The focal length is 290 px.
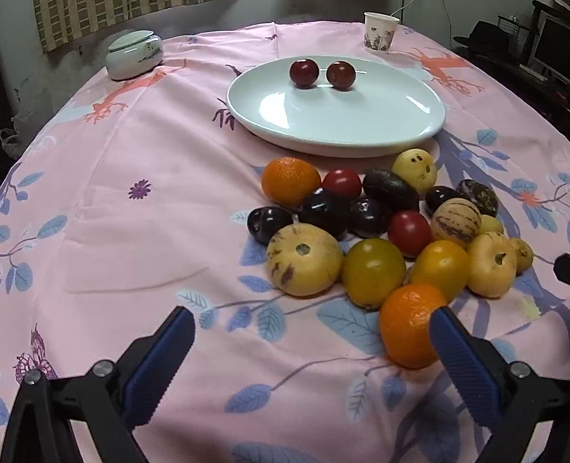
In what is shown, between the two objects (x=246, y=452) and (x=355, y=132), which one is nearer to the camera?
(x=246, y=452)

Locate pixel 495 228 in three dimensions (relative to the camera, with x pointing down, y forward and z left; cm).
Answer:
(-0.1, 18.0, -16.0)

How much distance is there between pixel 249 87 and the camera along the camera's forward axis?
33.5 cm

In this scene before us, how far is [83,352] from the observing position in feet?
0.505

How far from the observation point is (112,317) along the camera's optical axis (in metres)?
0.173

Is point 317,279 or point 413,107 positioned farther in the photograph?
point 413,107

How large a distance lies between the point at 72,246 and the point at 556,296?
0.417m

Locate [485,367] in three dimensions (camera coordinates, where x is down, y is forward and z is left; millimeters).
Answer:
(40, 63, -57)

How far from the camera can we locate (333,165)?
0.260 m

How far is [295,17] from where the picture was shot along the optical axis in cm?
99.3

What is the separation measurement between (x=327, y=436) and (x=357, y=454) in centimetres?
1.8

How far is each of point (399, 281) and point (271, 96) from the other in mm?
286

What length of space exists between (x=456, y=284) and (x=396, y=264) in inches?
1.66

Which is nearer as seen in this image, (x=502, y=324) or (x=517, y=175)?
(x=502, y=324)

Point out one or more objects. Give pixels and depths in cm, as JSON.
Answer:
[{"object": "paper cup", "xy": [380, 31], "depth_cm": 44.9}, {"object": "white plate", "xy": [358, 124], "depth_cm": 30.0}, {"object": "lidded ceramic jar", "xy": [134, 53], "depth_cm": 45.5}, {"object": "worktop", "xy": [122, 232], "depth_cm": 22.2}]

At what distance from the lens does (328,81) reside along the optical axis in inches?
14.07

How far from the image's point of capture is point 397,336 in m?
0.128

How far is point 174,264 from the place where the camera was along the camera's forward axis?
0.656 ft
